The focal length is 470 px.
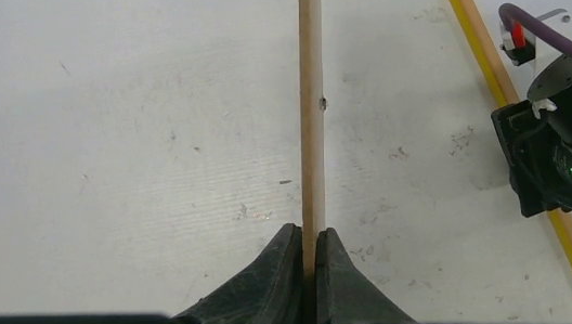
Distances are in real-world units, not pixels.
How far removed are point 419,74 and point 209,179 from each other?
25.1 centimetres

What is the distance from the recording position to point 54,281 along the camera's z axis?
0.484 m

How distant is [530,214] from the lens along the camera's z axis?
391 millimetres

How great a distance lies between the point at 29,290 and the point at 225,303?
1.573 ft

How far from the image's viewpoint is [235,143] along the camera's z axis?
49.7 centimetres

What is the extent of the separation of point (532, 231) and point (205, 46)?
0.401 m

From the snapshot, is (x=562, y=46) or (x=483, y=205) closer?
(x=562, y=46)

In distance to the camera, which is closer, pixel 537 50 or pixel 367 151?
pixel 537 50

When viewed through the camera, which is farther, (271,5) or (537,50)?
(271,5)

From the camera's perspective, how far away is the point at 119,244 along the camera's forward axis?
1.599ft

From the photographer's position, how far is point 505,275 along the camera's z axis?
470mm

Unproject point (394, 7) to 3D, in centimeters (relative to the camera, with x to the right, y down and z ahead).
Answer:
(12.0, -17.0, 51.2)

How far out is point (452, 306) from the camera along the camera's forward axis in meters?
0.468

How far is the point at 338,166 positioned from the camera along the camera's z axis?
0.491 metres

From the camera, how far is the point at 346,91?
50.1 centimetres

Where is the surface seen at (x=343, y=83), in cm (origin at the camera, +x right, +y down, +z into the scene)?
(6.3, -8.3, 50.2)

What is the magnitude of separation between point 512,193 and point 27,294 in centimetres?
51.0

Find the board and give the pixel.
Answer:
[308,77]
